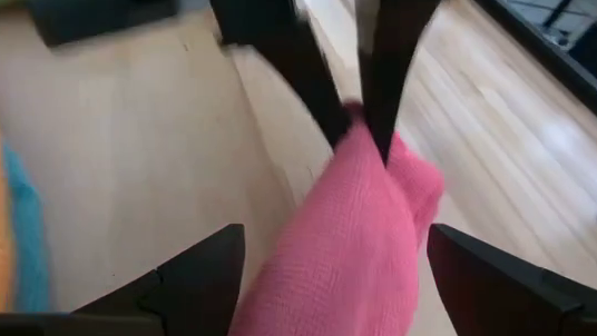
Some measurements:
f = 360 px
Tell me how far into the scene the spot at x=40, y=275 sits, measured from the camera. ~13.1 cm.
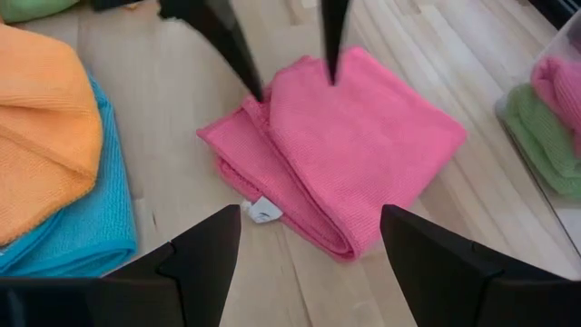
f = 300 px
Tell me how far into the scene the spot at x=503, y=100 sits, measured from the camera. ~28.9 cm.
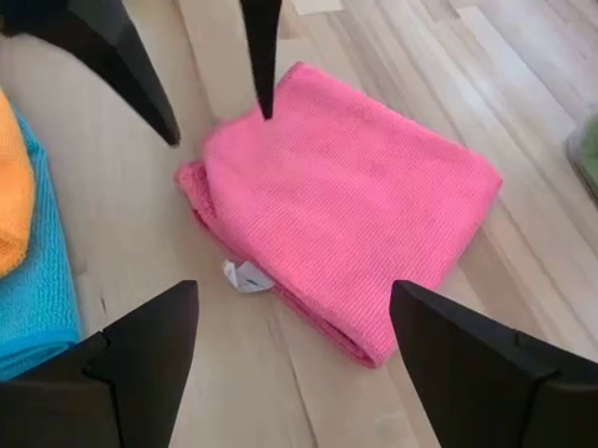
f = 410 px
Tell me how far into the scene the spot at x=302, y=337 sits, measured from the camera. ~21.5 cm.
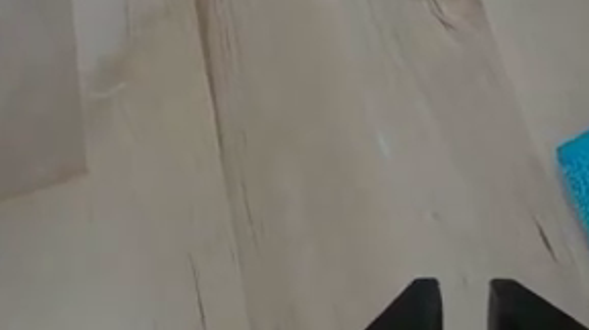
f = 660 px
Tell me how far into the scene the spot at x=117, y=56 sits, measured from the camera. ~24.4 cm.
